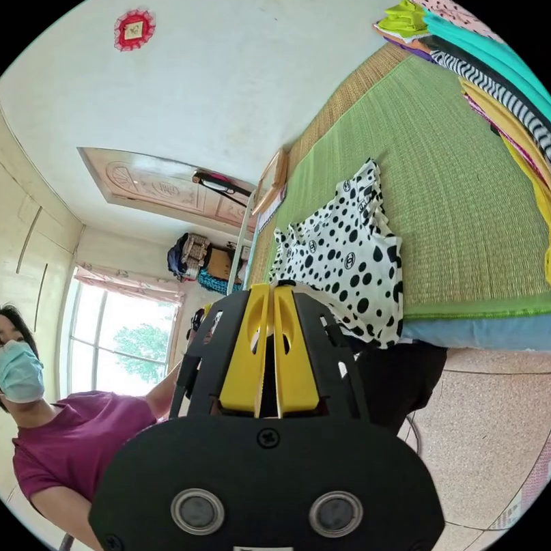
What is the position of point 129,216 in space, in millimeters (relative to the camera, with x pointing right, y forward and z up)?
(-1967, 2095, 848)

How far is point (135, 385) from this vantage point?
2516mm

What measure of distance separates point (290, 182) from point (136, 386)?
12.724ft

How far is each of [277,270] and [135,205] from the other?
222.5 centimetres

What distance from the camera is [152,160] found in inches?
47.83

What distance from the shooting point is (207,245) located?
2458 mm

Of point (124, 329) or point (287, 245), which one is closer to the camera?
point (287, 245)

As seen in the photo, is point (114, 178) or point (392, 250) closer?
point (392, 250)

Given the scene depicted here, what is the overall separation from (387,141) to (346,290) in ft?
1.25

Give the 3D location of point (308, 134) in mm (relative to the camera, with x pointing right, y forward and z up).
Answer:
(174, 834, 727)

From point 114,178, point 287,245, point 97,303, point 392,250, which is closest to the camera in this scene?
point 392,250

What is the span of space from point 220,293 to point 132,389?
2491 mm

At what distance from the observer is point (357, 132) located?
0.48 meters

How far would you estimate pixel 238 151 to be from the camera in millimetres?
1125

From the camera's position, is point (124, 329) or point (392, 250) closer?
point (392, 250)

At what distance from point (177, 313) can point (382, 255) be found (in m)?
3.19

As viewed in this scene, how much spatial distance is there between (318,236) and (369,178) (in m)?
0.21

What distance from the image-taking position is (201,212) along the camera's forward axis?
2123 millimetres

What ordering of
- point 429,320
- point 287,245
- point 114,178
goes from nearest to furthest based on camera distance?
point 429,320, point 287,245, point 114,178

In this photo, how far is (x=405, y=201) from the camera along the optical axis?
0.29 meters

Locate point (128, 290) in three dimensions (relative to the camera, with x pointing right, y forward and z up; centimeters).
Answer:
(-234.7, 252.6, -19.6)

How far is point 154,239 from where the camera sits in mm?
2776

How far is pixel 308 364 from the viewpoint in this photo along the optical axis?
69 millimetres
